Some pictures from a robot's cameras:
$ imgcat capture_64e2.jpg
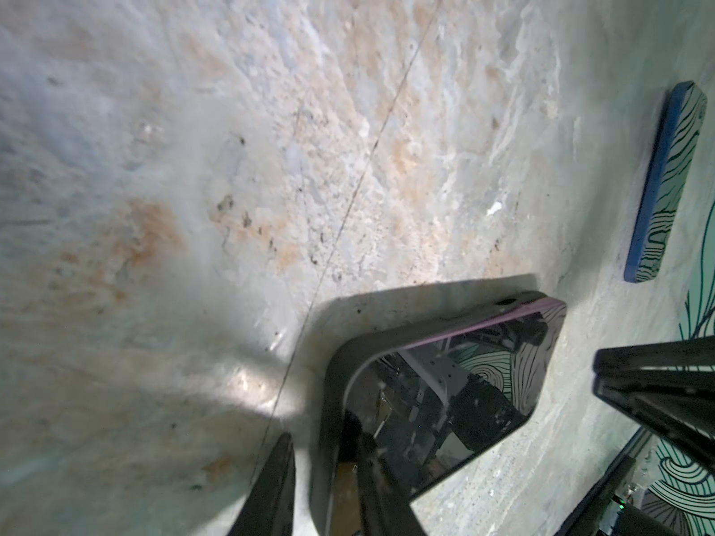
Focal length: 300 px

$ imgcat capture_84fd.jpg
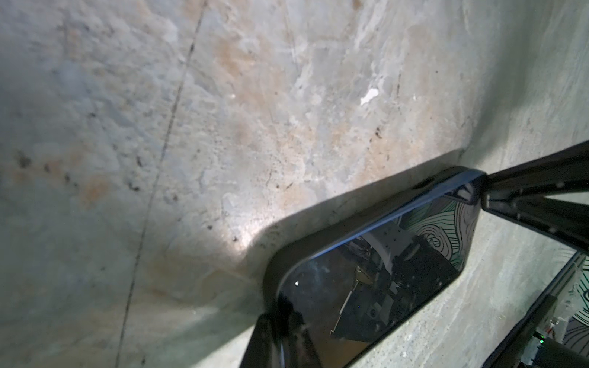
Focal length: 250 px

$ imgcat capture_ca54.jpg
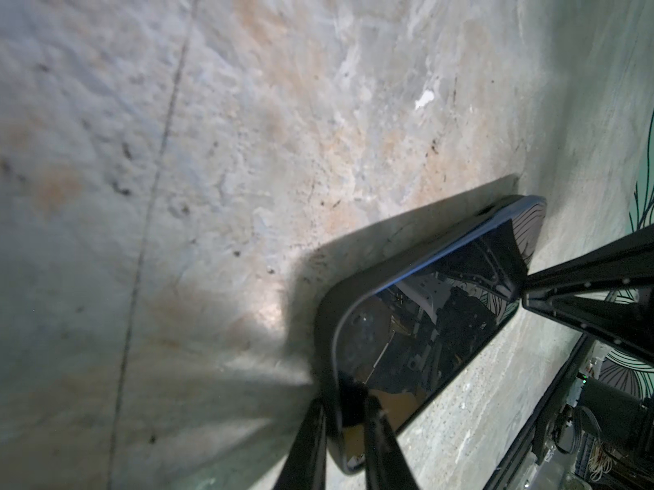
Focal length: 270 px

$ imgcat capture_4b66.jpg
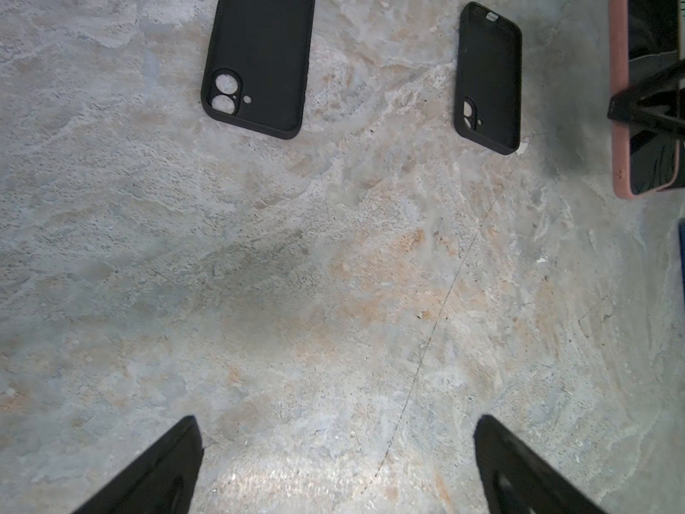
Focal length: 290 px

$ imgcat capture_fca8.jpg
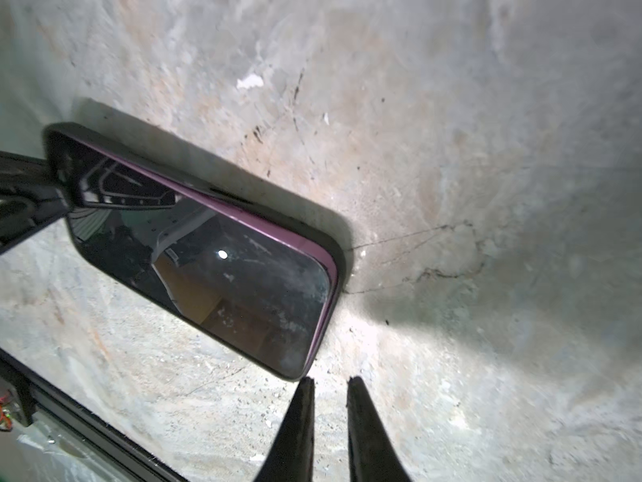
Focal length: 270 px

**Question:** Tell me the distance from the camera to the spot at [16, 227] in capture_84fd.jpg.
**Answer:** 2.1 in

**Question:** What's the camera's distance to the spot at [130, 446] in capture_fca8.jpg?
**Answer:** 9.7 in

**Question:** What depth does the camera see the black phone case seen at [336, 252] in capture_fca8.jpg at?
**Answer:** 4.1 in

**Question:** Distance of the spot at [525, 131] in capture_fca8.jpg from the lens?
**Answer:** 3.0 in

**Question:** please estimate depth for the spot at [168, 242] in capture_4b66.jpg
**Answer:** 7.5 in

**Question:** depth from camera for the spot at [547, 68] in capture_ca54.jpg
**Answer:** 5.9 in

